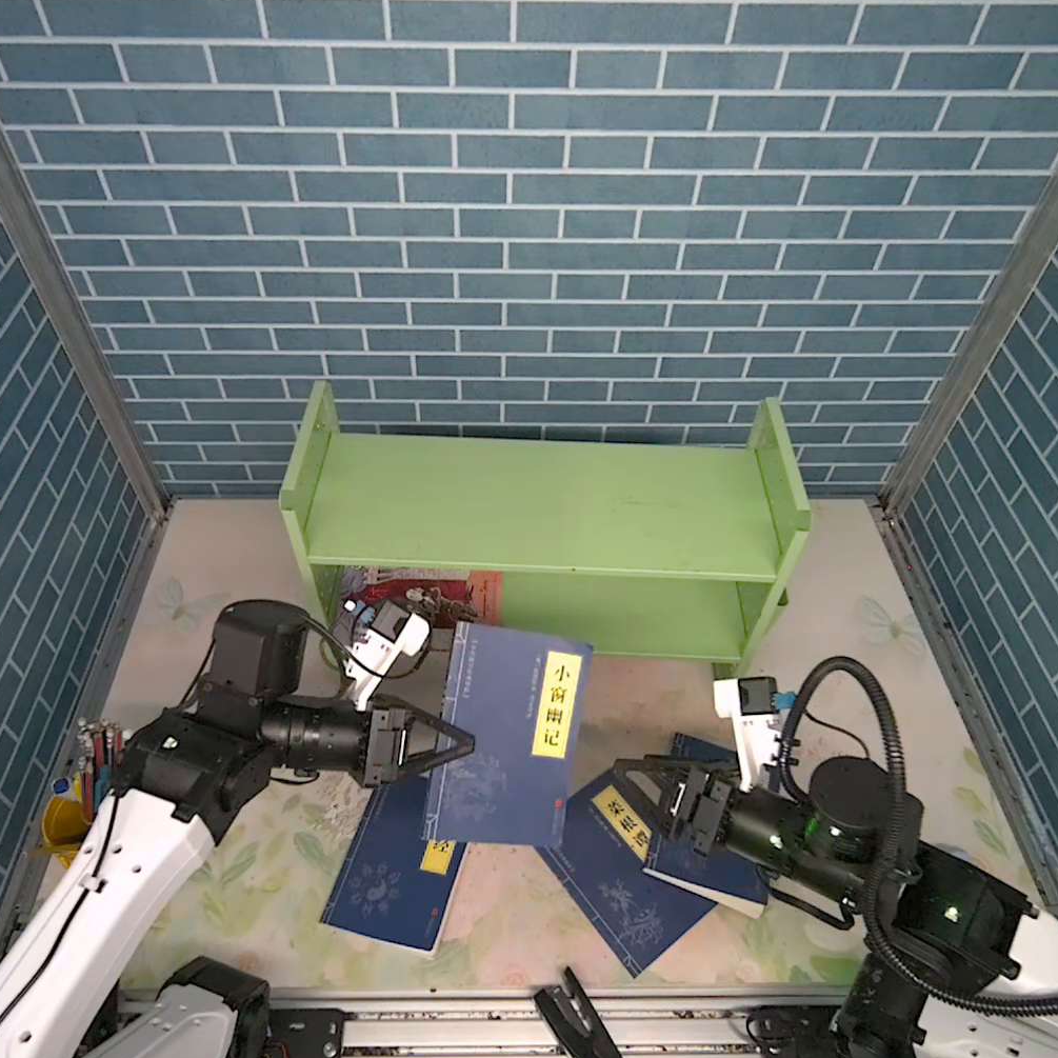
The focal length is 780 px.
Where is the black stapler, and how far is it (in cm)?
(573, 1018), 76.0 cm
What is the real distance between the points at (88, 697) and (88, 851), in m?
0.687
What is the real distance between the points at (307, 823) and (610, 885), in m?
0.353
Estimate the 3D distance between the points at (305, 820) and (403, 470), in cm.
42.5
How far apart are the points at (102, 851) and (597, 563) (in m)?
0.505
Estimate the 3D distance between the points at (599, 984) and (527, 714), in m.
0.329
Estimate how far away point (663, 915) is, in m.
0.829
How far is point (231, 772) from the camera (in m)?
0.520
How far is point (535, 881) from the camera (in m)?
0.866
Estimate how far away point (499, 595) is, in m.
0.955
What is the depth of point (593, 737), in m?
0.969
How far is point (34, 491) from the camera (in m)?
0.966
